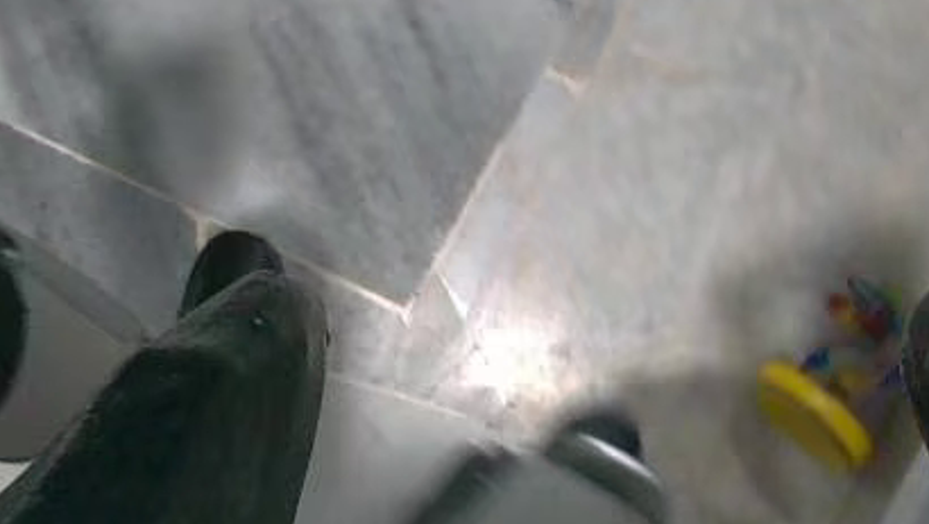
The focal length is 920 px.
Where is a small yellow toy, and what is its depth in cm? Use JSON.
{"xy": [821, 400], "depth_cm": 55.7}
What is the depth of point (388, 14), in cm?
65.4
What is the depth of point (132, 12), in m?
0.669
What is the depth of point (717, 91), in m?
0.634
